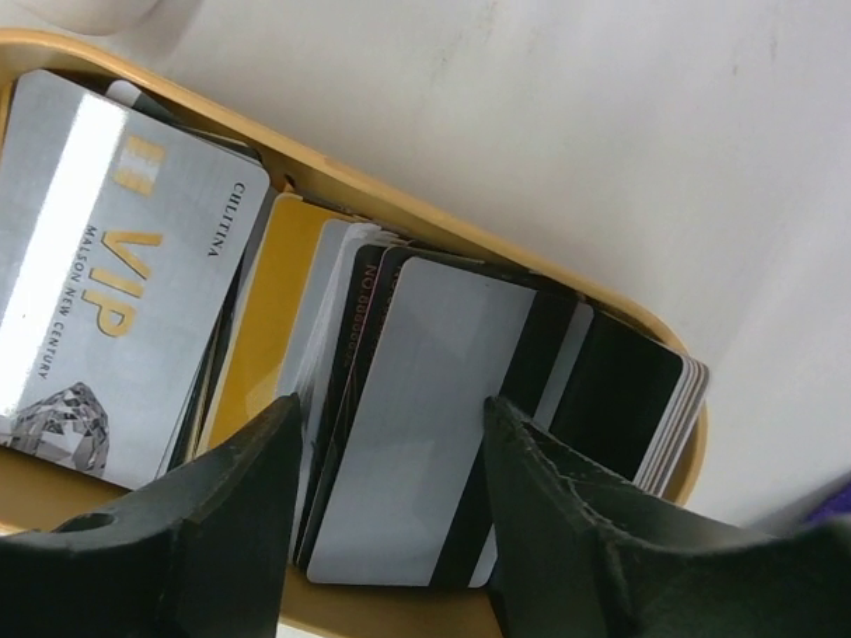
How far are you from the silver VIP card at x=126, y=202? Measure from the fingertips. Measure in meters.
About 0.075 m from the silver VIP card at x=126, y=202.
